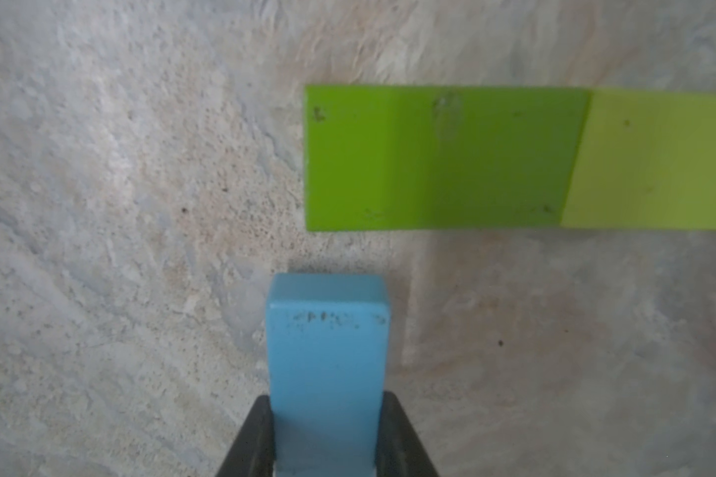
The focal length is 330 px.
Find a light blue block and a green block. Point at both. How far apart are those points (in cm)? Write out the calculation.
Light blue block: pixel (328, 312), depth ≈ 7.4 cm
Green block: pixel (421, 157), depth ≈ 7.6 cm
Offset across the image ≈ 3.9 cm
Depth offset = 7.6 - 7.4 = 0.2 cm
Distance = sqrt(offset across the image^2 + depth offset^2) = sqrt(3.9^2 + 0.2^2) = 3.9 cm
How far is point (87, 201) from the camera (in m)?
0.086
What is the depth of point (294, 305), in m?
0.074
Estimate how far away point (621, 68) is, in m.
0.088
